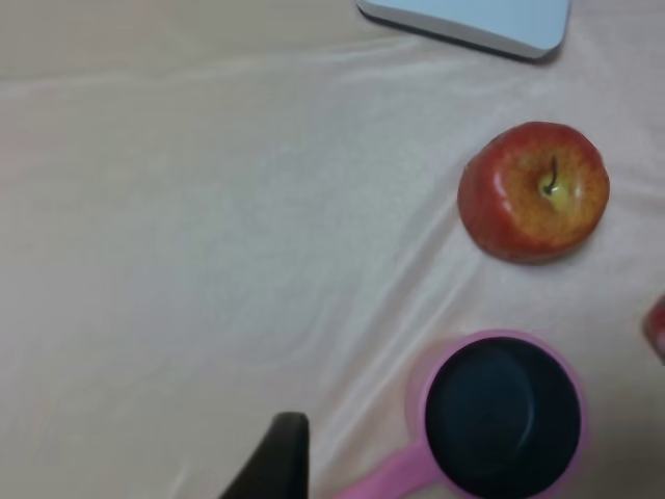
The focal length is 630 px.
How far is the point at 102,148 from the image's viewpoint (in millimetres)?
368

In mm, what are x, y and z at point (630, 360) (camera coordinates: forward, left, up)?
(385, -177, -64)

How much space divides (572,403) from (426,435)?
0.259ft

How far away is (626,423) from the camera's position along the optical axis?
38.0 cm

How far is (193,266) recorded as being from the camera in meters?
0.36

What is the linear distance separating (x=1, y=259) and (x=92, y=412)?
9.9cm

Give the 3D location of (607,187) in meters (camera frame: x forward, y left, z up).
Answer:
(0.334, -0.141, 0.035)

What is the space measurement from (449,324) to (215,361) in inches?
5.44

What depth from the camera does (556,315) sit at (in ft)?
1.26

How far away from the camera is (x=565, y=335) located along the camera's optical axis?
0.38 metres

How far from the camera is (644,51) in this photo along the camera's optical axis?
41.5 centimetres

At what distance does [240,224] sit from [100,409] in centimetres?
12.8

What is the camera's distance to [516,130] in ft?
1.10

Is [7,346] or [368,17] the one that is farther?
[368,17]

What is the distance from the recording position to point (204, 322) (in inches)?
14.24

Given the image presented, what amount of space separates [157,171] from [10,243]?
0.09m

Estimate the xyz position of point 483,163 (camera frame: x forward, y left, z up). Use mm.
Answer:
(337, -78, 48)

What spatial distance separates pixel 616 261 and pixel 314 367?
198 mm

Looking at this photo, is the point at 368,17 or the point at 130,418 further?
the point at 368,17

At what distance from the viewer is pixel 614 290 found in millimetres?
390
